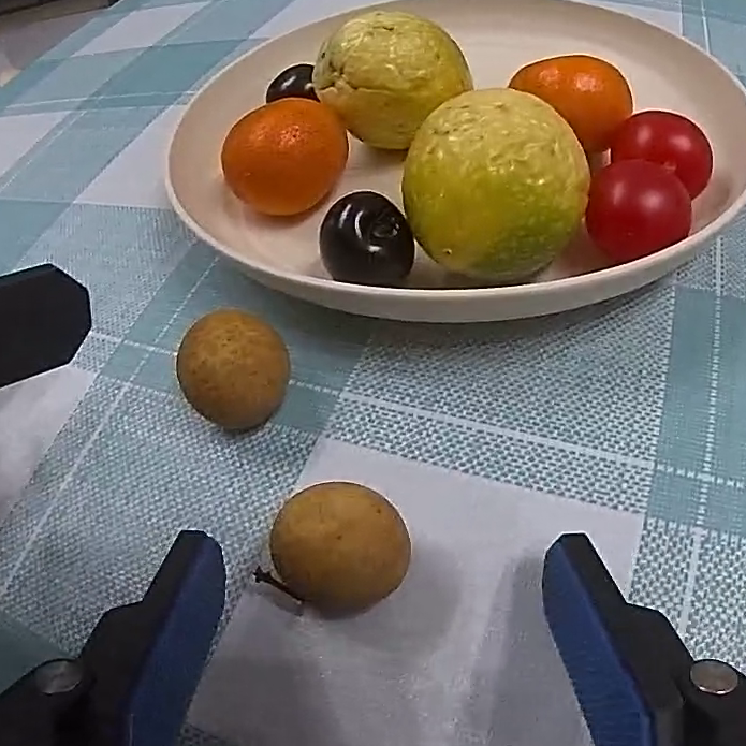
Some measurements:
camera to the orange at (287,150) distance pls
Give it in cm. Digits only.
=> 18.0
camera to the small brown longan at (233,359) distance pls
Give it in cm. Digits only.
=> 14.4
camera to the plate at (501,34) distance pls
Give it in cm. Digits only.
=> 25.5
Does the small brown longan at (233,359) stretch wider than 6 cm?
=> Nope
